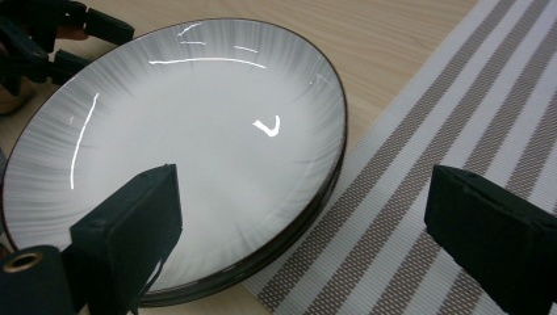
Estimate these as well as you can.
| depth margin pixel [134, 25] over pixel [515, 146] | 144 millimeters |
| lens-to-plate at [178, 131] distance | 206 millimeters |
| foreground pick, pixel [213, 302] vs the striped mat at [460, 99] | pixel [213, 302] |
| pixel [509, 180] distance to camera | 160 millimeters |
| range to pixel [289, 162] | 176 millimeters |
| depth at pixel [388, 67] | 225 millimeters |
